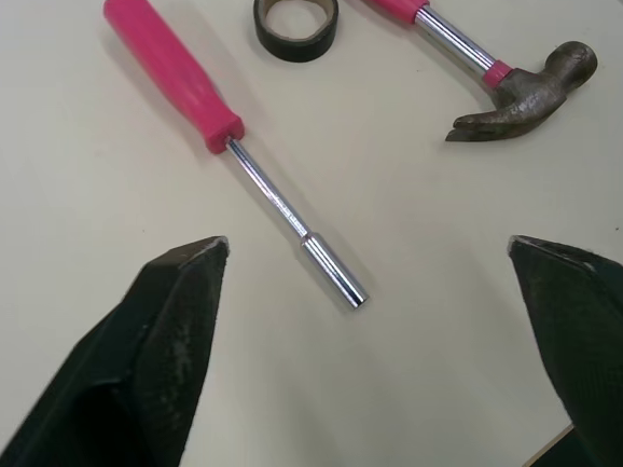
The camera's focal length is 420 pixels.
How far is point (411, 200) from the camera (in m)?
0.19
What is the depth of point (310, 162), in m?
0.19
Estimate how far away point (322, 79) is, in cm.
20.1
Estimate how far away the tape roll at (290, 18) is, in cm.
19.2
